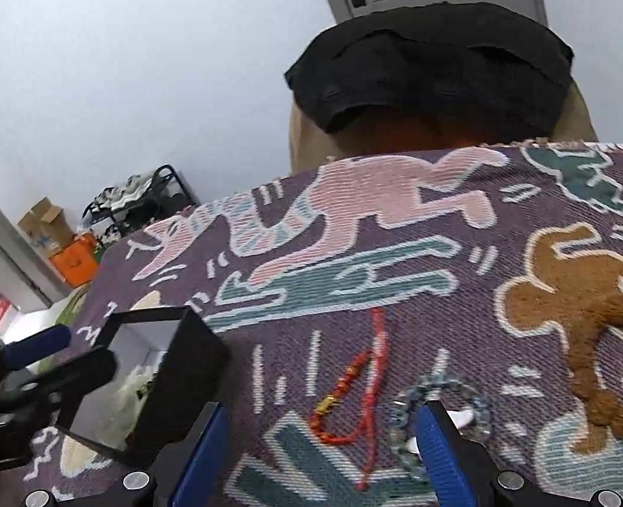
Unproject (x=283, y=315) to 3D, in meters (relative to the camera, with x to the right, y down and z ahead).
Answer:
(-0.023, 0.050, 0.291)

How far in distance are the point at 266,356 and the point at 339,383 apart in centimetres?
6.9

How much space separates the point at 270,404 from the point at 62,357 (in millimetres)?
324

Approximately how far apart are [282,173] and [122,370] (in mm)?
1624

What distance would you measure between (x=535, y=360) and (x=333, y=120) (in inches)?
17.61

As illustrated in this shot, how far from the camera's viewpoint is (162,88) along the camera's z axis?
1535 mm

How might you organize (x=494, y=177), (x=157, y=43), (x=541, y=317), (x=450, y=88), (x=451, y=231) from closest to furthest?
(x=541, y=317), (x=451, y=231), (x=494, y=177), (x=450, y=88), (x=157, y=43)

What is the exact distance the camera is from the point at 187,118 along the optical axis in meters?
1.64

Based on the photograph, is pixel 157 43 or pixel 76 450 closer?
pixel 76 450

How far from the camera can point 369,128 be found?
565 millimetres

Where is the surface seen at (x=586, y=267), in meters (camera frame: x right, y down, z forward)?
(0.207, 0.001, 0.218)

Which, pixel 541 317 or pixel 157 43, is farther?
pixel 157 43

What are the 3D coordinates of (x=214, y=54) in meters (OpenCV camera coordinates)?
(-0.431, -0.910, 1.421)

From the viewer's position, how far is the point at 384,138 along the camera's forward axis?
0.58 m

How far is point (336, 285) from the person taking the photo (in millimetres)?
296

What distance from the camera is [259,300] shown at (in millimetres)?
316

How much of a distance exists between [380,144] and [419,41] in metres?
0.20

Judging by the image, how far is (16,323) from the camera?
2.54 metres

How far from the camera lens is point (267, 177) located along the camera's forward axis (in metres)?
1.84

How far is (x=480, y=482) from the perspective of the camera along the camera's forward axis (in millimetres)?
66

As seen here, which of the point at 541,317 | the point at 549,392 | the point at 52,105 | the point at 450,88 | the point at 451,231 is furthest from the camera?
the point at 52,105

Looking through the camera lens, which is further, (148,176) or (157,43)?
(148,176)

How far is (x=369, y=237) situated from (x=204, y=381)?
0.19 metres
